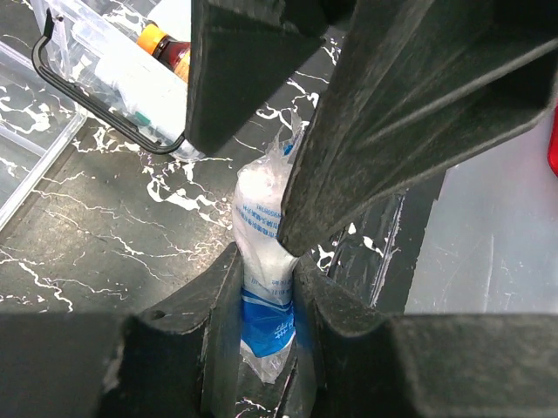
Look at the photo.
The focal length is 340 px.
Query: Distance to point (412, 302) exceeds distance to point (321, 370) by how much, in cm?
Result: ~37.9 centimeters
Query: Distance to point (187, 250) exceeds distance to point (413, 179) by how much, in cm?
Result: ~22.8 centimeters
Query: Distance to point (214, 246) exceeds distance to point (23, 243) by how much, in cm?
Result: ~7.0 centimeters
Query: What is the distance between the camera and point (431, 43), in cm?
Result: ~7.5 centimeters
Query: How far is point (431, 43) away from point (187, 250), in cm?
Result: ~28.4 centimeters
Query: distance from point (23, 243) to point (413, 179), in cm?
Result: ~29.3 centimeters
